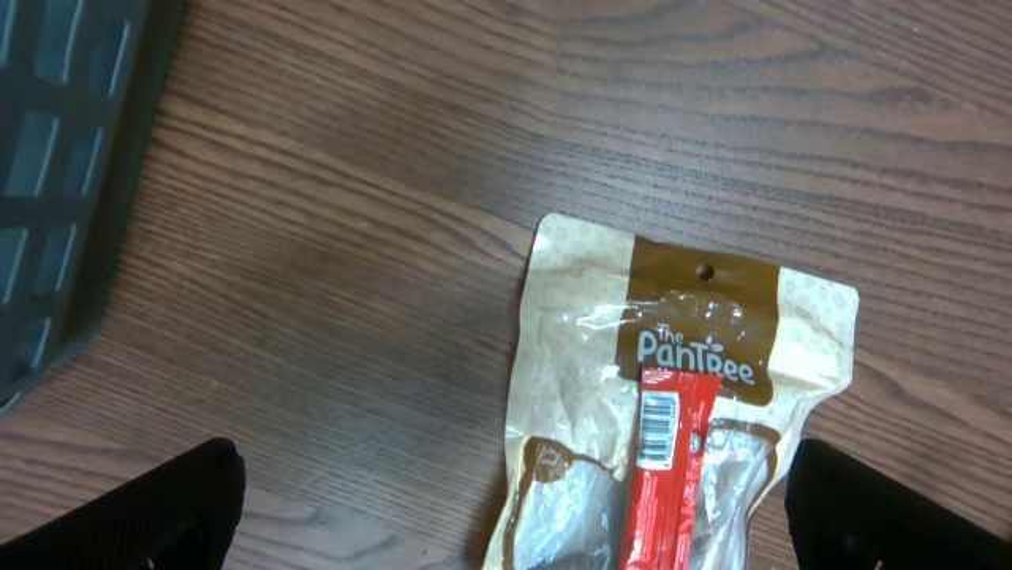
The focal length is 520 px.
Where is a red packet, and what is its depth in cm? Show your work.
Location: (675, 393)
Opposite edges: (636, 468), (699, 475)
Size in pixels = sqrt((699 - 636)**2 + (475 - 468)**2) = 63 px
Physical size ~ 2.7 cm
Distance = focal length * physical size / size in pixels = 520 * 2.7 / 63 = 22.3 cm
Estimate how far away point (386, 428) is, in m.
0.244
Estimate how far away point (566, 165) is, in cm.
23.0
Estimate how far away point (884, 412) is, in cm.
24.9
